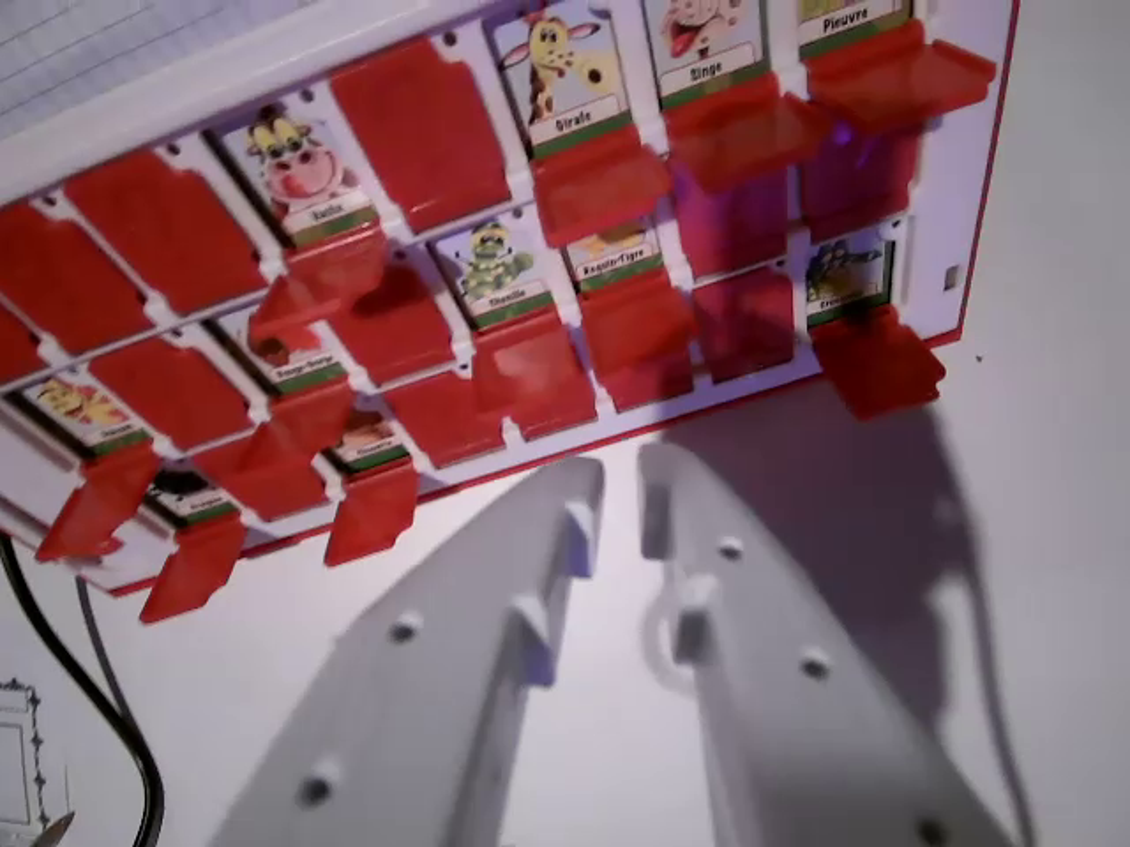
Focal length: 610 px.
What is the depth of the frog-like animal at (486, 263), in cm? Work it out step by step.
Real size ≈ 1.8 cm
Edge pixels: (462, 288), (507, 243)
Size in the image = sqrt((507 - 462)^2 + (288 - 243)^2) = 64 px
Distance = focal length * real size / size in the image = 610 * 1.8 / 64 = 17.2 cm
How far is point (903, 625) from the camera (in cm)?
20.5
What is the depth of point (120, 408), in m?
0.17
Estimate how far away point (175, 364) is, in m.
0.16
